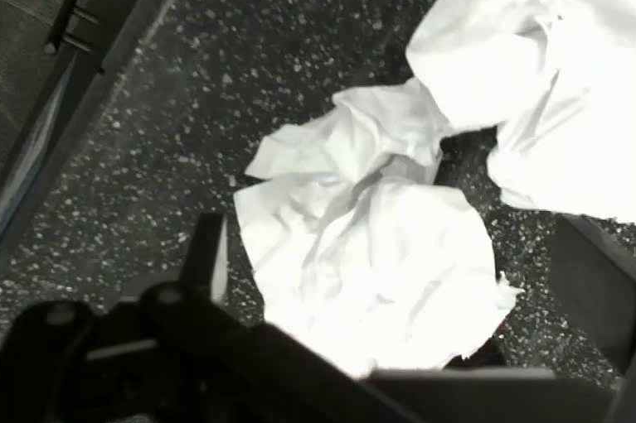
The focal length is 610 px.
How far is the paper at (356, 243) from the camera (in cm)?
20.9
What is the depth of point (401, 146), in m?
0.196
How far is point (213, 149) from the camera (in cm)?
22.2
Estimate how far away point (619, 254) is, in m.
0.133
